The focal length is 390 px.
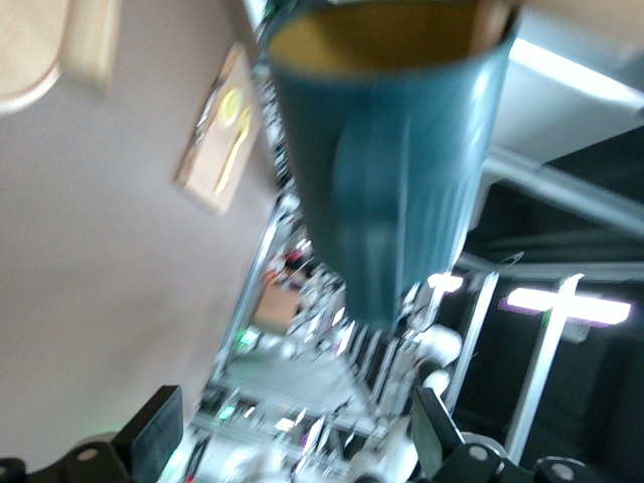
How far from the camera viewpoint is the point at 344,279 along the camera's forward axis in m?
0.20

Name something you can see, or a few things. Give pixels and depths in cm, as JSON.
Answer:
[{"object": "cup", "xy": [387, 170], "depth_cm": 15.2}]

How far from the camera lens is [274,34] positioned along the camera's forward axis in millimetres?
193

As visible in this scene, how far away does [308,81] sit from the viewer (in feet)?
0.47

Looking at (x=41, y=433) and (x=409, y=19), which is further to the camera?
(x=41, y=433)

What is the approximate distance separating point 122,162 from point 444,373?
95.8cm

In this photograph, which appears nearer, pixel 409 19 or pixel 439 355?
pixel 409 19

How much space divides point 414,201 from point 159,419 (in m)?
0.13

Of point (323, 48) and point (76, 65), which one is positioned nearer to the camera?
point (323, 48)

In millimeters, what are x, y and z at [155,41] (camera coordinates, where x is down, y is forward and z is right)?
(-210, 397, -174)

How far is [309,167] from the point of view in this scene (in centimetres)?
17.2

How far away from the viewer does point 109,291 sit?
1.656ft

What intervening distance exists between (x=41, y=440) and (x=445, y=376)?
2.984ft

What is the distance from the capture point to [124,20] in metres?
0.34

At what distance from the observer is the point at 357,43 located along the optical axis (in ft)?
0.70

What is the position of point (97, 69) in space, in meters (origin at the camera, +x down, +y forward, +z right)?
(-0.142, 0.312, -0.184)

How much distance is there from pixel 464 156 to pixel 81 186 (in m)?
0.35

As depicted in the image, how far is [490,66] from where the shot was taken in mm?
136
